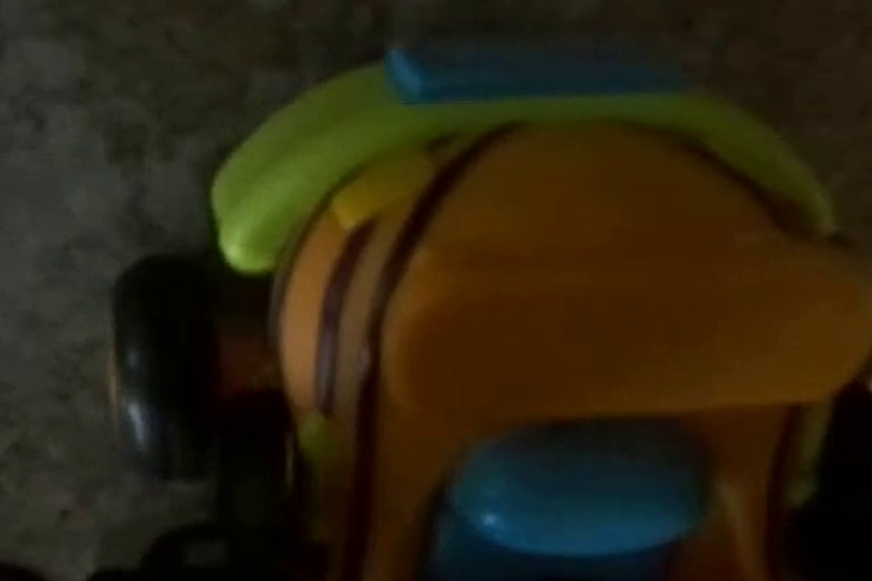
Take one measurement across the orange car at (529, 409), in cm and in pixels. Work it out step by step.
Real size ≈ 8.0 cm
Edges: (120, 409), (824, 409)
Size in the image = 824 - 120 = 704 px
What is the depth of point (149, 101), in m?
0.174
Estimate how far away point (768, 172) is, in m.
0.146
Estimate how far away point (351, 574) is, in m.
0.139
